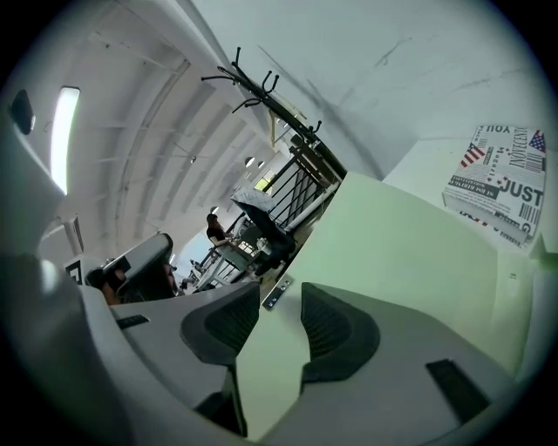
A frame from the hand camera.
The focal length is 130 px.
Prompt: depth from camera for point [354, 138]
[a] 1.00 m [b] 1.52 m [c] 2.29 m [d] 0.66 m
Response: d

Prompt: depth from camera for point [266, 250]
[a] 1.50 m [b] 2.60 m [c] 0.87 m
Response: a

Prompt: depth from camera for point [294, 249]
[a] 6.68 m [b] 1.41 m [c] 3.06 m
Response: b

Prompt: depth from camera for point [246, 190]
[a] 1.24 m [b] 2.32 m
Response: a

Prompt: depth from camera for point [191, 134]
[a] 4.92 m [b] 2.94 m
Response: b

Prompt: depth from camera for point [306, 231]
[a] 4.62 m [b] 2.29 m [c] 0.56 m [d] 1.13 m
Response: b

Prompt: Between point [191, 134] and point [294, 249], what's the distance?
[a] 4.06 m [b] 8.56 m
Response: a

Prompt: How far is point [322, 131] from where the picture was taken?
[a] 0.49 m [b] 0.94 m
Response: b

